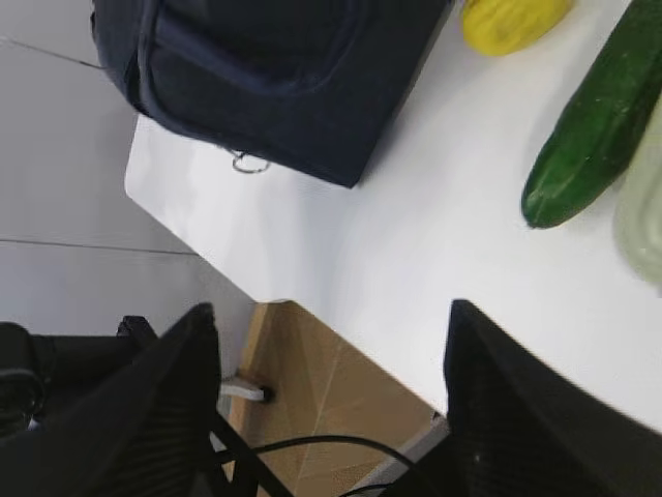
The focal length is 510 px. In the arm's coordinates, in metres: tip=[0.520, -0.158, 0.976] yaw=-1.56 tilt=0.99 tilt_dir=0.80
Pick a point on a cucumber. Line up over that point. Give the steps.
Cucumber: pixel (594, 140)
Spot straight below the gripper: (616, 333)
Error right in the image ≈ 0.011 m (as if seen from straight overhead; perspective puts the point's pixel left of the landing spot)
Error up in the image ≈ 0.091 m
Image right, in the arm's axes = (cos(yaw), sin(yaw)) = (cos(-1.56), sin(-1.56)) = (0.011, -1.000)
Image up, in the arm's axes = (-sin(yaw), cos(yaw)) = (1.000, 0.011)
Move = error right · image right + error up · image up = 0.011 · (0.011, -1.000) + 0.091 · (1.000, 0.011) = (0.091, -0.010) m
Goal = tip + move = (0.520, -0.158) + (0.091, -0.010) = (0.611, -0.168) m
Distance to move = √(0.091² + (-0.010)²) = 0.092 m
Lined up before moving (within 0.02 m)? 0.092 ≥ 0.02, so no
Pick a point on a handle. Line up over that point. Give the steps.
Handle: pixel (176, 33)
Spot straight below the gripper: (616, 333)
Error right in the image ≈ -0.122 m
Error up in the image ≈ 0.144 m
Image right, in the arm's axes = (cos(yaw), sin(yaw)) = (cos(-1.56), sin(-1.56)) = (0.011, -1.000)
Image up, in the arm's axes = (-sin(yaw), cos(yaw)) = (1.000, 0.011)
Move = error right · image right + error up · image up = -0.122 · (0.011, -1.000) + 0.144 · (1.000, 0.011) = (0.143, 0.124) m
Goal = tip + move = (0.520, -0.158) + (0.143, 0.124) = (0.663, -0.034) m
Distance to move = √(0.143² + 0.124²) = 0.189 m
Lined up before moving (within 0.02 m)? 0.189 ≥ 0.02, so no
